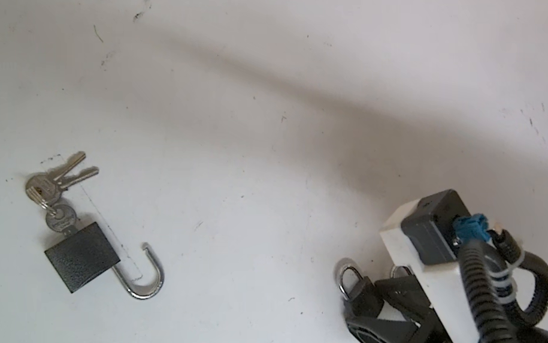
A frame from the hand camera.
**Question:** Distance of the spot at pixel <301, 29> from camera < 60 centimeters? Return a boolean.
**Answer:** true

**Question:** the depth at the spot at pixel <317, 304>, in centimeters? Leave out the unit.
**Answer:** 32.2

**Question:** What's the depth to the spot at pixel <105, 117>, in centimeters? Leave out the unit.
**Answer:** 28.2

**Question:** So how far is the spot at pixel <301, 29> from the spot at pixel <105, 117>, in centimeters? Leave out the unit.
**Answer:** 18.1

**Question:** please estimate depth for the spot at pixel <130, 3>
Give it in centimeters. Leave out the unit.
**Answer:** 30.3

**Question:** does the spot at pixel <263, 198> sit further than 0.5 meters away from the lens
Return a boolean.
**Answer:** false

